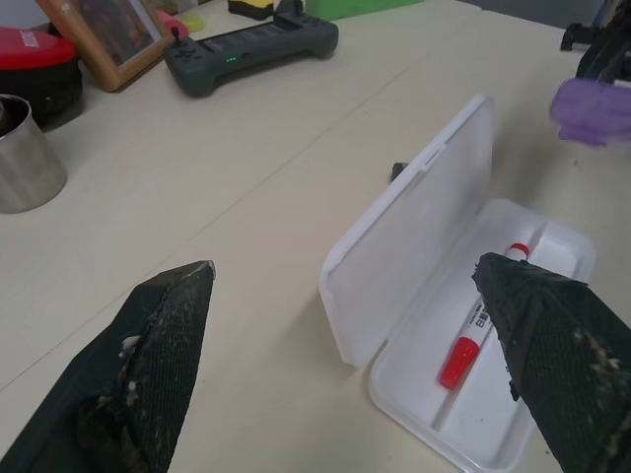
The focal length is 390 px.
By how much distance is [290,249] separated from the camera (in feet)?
0.987

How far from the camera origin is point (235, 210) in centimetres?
32.9

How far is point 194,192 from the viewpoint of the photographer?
1.130ft

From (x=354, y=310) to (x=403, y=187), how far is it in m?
0.068

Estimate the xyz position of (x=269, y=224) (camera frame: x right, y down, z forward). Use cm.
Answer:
(-3.7, -1.2, 31.9)

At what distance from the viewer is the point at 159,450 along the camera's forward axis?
66mm

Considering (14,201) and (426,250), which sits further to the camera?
(14,201)

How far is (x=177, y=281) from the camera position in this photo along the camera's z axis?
81 mm

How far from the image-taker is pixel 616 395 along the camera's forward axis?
60mm

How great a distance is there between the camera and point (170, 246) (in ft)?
1.003

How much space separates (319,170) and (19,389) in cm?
27.3

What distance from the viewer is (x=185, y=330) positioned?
80 mm

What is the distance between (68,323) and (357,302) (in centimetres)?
20.5

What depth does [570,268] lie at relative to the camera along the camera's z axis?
0.931 ft

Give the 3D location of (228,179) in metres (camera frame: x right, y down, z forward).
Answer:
(-0.079, -0.053, 0.354)

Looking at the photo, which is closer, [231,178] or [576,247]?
[576,247]

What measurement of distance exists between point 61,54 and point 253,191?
0.253m

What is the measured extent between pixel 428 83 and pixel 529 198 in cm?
20.1

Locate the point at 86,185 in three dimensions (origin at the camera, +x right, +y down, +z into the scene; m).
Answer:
(-0.211, -0.048, 0.355)

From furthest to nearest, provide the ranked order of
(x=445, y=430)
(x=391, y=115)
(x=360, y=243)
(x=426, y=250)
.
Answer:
(x=391, y=115)
(x=426, y=250)
(x=445, y=430)
(x=360, y=243)

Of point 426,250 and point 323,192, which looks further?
point 323,192

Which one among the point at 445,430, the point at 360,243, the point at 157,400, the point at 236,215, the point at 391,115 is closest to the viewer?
the point at 157,400

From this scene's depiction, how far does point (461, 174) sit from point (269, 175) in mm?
167
